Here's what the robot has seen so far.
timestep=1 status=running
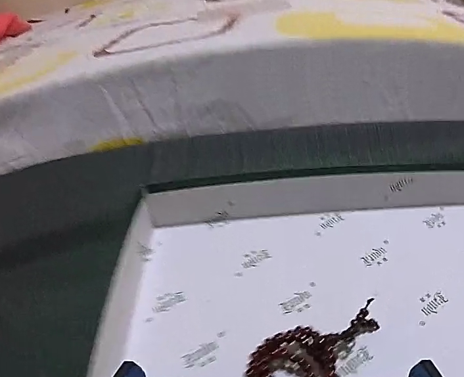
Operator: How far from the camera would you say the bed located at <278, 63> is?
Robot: I'd estimate 421 millimeters.
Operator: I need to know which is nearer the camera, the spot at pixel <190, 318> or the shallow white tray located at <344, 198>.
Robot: The nearer one is the spot at pixel <190, 318>.
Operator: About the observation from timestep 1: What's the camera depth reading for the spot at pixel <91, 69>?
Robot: It's roughly 477 millimeters from the lens.
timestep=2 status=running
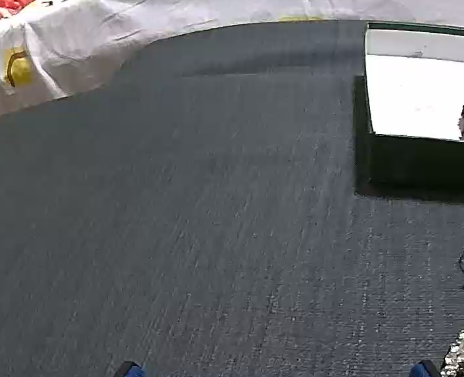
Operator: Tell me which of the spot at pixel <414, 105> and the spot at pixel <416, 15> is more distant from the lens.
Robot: The spot at pixel <416, 15>, it's more distant.
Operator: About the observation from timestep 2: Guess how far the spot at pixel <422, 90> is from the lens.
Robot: Roughly 303 millimeters from the viewpoint.
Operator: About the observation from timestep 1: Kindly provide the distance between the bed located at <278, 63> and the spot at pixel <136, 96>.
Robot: Just about 162 millimeters.
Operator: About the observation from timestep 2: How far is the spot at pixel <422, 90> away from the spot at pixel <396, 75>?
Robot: About 35 millimeters apart.
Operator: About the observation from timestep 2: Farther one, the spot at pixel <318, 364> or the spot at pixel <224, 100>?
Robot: The spot at pixel <224, 100> sits farther back.
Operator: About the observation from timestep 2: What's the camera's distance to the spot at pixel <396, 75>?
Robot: Maybe 330 millimeters.
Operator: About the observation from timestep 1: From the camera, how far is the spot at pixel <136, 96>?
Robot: The depth is 449 millimeters.
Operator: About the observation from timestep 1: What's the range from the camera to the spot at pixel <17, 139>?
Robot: 476 millimeters.
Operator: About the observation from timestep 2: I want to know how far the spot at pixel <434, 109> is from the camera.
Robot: I'd say 279 millimeters.
